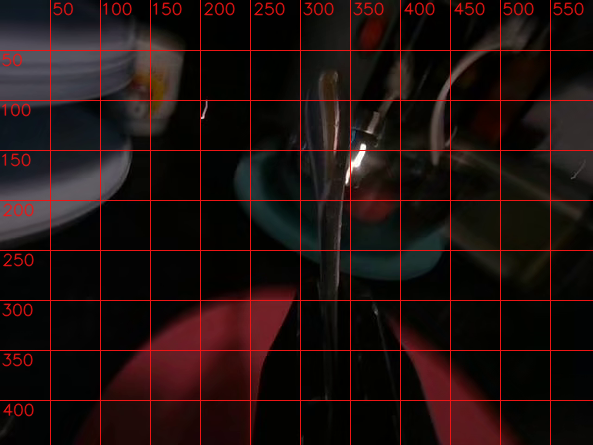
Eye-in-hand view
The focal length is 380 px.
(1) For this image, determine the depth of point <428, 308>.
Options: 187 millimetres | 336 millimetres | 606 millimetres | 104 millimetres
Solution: 336 millimetres
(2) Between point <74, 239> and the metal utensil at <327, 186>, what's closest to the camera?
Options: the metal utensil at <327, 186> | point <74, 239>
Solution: the metal utensil at <327, 186>
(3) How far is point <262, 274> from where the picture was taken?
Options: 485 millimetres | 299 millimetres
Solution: 299 millimetres
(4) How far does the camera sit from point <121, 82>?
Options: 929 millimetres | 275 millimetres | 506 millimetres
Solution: 275 millimetres
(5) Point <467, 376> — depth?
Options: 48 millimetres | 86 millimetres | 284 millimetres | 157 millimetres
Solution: 284 millimetres
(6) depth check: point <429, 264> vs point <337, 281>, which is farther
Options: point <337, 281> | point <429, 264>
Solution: point <429, 264>
